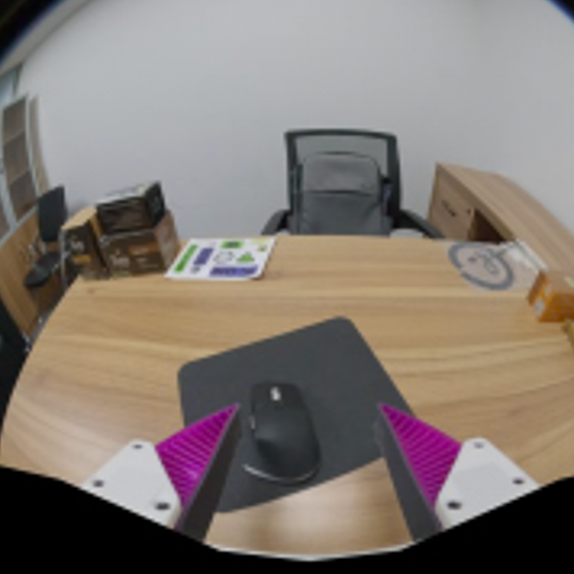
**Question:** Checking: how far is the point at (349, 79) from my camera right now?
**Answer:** 118.7 cm

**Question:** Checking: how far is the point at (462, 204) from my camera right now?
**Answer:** 91.6 cm

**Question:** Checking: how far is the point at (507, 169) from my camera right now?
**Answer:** 108.4 cm

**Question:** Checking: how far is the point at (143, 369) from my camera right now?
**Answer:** 36.2 cm

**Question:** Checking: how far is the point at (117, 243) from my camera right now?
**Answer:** 48.2 cm

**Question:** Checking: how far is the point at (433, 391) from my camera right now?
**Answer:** 30.3 cm

